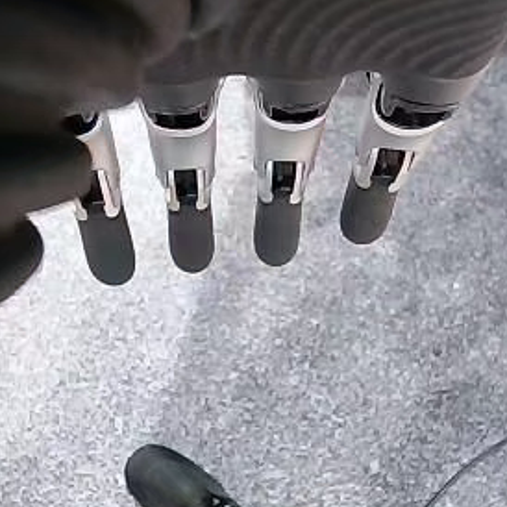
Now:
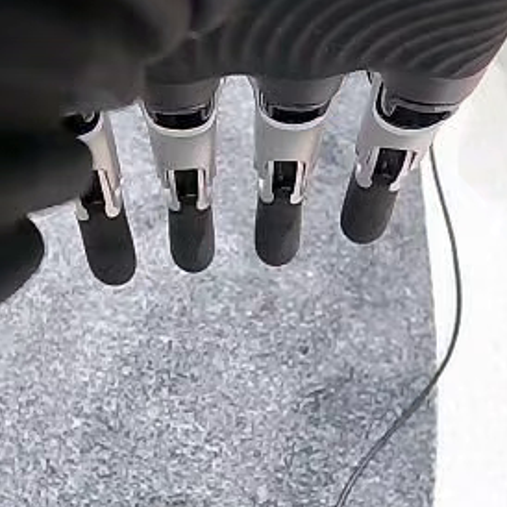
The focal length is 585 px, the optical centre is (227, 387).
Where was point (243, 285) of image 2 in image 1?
[391, 287]
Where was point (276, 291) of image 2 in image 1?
[421, 296]
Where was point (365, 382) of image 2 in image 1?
[490, 391]
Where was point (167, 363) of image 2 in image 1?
[312, 342]
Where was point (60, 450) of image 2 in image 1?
[216, 394]
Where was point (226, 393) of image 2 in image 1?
[359, 376]
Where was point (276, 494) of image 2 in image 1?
[387, 470]
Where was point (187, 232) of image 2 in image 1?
on the gripper
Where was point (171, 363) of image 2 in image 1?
[316, 342]
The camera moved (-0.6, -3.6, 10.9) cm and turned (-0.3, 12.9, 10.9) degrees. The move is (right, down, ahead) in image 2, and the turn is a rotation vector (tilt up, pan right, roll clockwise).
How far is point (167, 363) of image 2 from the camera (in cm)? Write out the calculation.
In image 1: (312, 342)
Lens distortion: small
Without the rotation = (312, 342) rotated by (0.3, -12.9, -10.9) degrees = (170, 336)
Parallax in y = 336 - 363 = -27 px
Pixels from centre = 336 - 387 = -51 px
Depth = (focal length * move down - pixels from centre * move ahead) / parallax = (585 * (-3.6) - (-51) * 10.9) / (-27) = (-2106 - (-555.9)) / (-27) = -1550.1 / (-27) = 57.4 cm
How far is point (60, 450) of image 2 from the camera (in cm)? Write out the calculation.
In image 1: (216, 394)
Lens distortion: small
Without the rotation = (216, 394) rotated by (0.3, -12.9, -10.9) degrees = (84, 406)
Parallax in y = 406 - 450 = -44 px
Pixels from centre = 406 - 387 = 19 px
Depth = (focal length * move down - pixels from centre * move ahead) / parallax = (585 * (-3.6) - 19 * 10.9) / (-44) = (-2106 - 207.1) / (-44) = -2313.1 / (-44) = 52.6 cm
